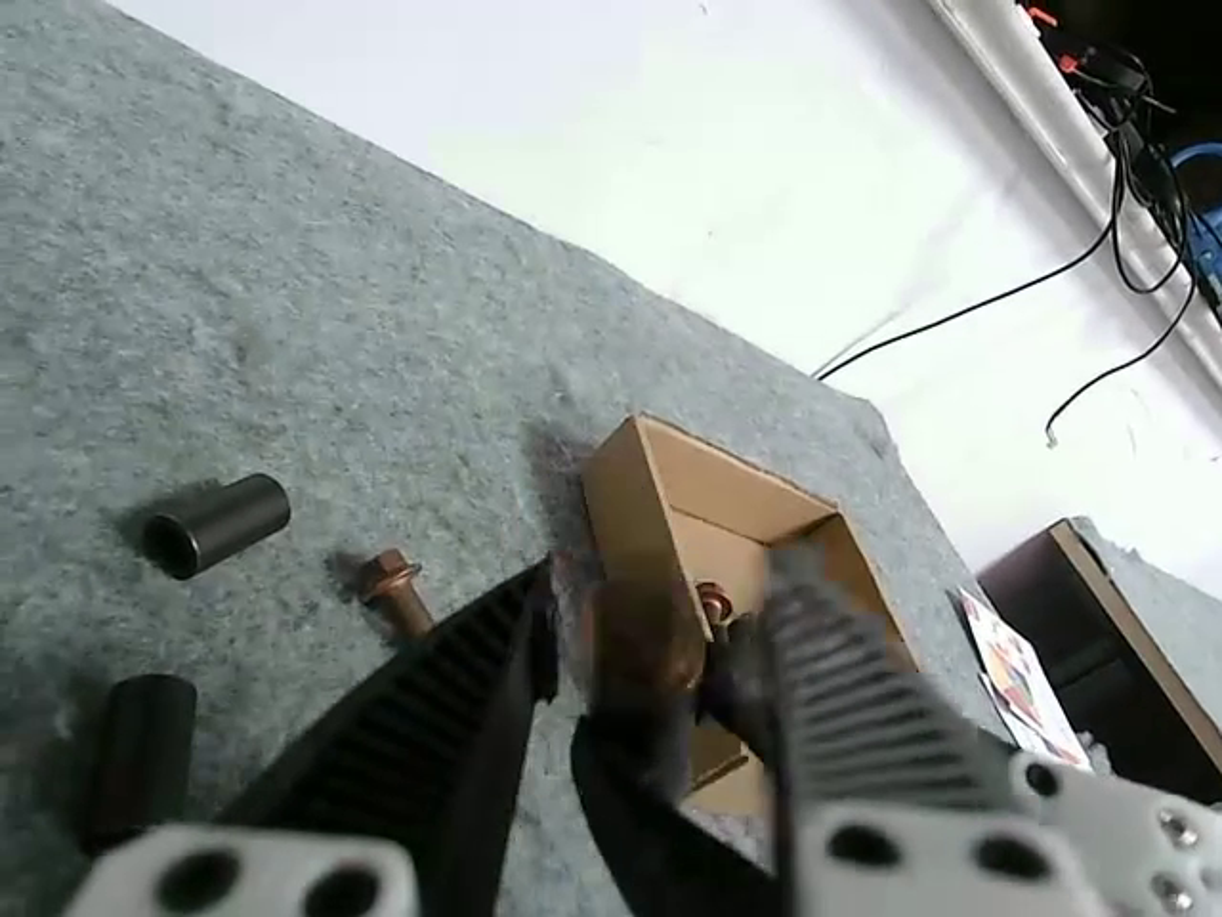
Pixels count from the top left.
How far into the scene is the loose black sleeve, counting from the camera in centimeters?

22.1 cm

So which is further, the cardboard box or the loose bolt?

the cardboard box

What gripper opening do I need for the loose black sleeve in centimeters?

1.8 cm

